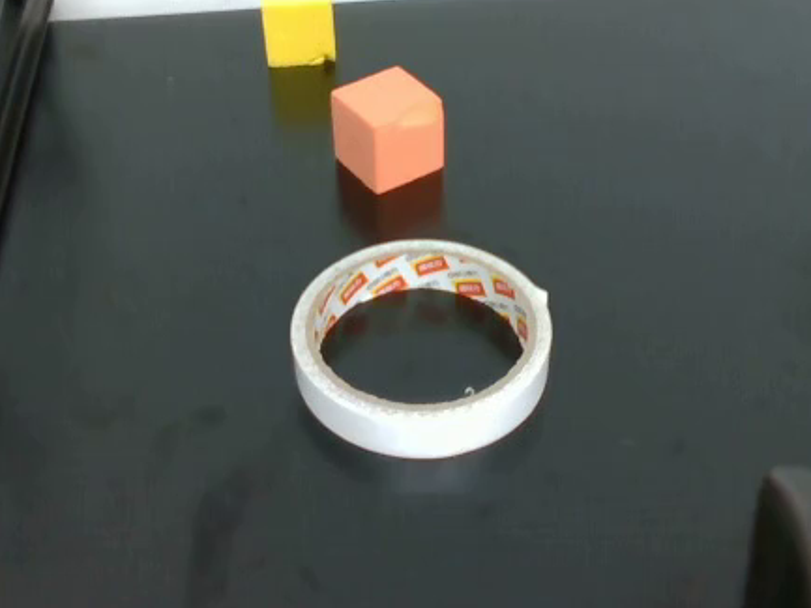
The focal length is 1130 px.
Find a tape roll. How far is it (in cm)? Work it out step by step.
Pixel: (384, 427)
Opposite edges: (293, 348), (549, 348)
Size in the image = 549 - 293 = 256 px
Actual size ≈ 8.8 cm
Distance from the camera = focal length * actual size / size in the image = 1130 * 8.8 / 256 = 38.8 cm
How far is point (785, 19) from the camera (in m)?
0.599
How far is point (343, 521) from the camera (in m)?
0.362
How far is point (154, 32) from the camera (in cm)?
59.9
